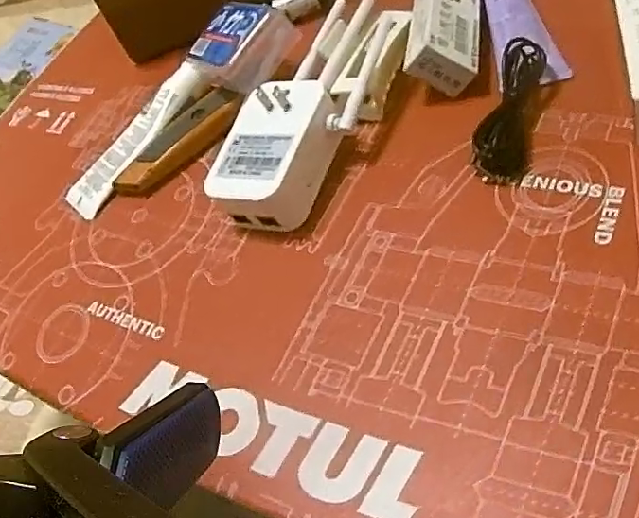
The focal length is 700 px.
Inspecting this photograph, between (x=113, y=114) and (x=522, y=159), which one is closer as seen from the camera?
(x=522, y=159)

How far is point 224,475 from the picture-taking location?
0.33 meters

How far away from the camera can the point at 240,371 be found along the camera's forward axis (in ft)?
1.20

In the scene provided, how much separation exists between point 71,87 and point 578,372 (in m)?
0.52

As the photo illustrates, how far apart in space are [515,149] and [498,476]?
0.18 meters

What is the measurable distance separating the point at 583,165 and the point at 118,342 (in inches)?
11.17

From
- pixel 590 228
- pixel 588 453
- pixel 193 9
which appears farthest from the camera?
pixel 193 9

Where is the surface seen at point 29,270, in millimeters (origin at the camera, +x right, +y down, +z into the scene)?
(-209, 10, 481)

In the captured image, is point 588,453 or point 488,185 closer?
point 588,453

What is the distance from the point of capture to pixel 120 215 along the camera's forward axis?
0.48 metres

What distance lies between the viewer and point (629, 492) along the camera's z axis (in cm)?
25.5

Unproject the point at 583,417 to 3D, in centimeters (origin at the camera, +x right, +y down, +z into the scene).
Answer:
(11.0, 6.9, 28.2)

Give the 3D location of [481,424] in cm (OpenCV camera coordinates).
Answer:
(6.9, 7.3, 29.9)

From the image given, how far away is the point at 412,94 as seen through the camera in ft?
1.46

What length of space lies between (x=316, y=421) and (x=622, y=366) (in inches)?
5.64

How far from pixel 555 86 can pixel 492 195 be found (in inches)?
3.61

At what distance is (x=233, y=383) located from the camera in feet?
1.19

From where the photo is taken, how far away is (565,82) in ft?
1.32

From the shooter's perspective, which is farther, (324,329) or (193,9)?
(193,9)

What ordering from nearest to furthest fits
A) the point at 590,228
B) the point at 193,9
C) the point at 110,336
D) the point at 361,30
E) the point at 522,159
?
the point at 590,228 → the point at 522,159 → the point at 110,336 → the point at 361,30 → the point at 193,9

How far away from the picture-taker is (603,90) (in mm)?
388

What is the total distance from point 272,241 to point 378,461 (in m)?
0.15

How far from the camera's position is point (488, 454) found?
290mm
